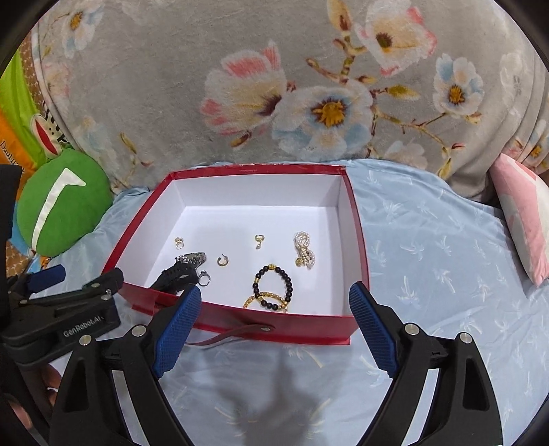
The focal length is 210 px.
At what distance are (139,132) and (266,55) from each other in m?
0.331

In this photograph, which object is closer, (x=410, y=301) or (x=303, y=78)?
(x=410, y=301)

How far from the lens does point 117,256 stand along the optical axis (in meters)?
0.245

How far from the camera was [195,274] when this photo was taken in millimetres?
288

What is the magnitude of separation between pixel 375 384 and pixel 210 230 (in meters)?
0.353

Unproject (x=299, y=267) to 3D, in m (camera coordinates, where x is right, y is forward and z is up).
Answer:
(0.034, 0.306, -0.054)

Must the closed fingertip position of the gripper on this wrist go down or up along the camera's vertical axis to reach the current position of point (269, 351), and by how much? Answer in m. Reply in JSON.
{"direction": "down", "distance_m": 0.108}

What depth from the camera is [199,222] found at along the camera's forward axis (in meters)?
0.392

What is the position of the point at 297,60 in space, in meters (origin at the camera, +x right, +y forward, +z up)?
(0.038, 0.284, 0.298)

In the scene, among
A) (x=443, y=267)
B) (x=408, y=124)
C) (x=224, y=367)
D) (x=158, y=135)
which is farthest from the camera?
(x=158, y=135)

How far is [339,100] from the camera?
0.341 metres

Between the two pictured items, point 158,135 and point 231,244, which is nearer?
point 231,244

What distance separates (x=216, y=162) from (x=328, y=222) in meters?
0.302

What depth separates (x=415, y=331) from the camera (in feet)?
0.212

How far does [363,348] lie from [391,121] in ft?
1.415

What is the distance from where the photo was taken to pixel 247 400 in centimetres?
18.0

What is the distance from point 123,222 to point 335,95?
1.786 feet

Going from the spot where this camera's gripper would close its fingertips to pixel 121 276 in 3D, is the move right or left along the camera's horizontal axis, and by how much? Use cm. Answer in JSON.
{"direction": "left", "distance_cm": 13.3}

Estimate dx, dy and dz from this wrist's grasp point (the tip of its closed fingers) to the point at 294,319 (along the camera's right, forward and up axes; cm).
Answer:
(1.6, 4.6, -4.2)

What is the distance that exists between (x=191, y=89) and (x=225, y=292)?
37.0 cm

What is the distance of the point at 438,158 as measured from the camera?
396 mm

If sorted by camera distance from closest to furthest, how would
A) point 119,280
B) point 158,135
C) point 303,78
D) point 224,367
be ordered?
point 119,280 → point 224,367 → point 303,78 → point 158,135

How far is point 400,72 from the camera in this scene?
26.9 centimetres

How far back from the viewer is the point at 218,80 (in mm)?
309

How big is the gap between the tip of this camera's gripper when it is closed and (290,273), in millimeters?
174

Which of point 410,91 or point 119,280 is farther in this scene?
point 410,91

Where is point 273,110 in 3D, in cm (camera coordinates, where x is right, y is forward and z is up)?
(-0.5, 37.2, 23.7)
